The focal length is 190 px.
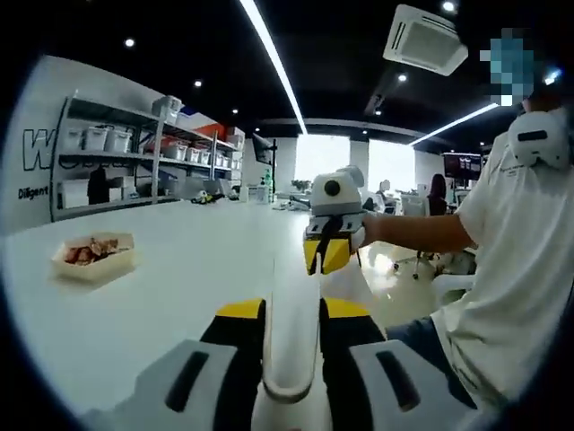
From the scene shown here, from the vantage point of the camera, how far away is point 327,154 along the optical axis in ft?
18.206

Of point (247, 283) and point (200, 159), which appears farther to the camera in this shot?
point (200, 159)

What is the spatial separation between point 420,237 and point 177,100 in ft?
10.448

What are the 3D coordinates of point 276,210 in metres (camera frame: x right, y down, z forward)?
(-0.081, -0.031, 1.059)

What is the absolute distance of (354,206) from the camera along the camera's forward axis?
0.263 meters

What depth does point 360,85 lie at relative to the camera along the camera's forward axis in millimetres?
2898

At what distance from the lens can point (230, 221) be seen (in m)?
0.697

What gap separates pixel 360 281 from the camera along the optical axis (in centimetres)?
27.4

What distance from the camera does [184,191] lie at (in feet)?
8.438

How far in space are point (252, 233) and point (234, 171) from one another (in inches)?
176.93

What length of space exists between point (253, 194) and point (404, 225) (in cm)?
145.9

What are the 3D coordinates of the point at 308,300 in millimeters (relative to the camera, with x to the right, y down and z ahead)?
(22, 108, 225)

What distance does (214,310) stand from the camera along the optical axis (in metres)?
0.185

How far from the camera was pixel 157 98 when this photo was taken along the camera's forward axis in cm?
216.4

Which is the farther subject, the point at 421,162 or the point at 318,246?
the point at 421,162

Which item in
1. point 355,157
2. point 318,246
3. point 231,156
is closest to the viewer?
point 318,246

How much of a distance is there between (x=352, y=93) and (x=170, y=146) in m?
3.653
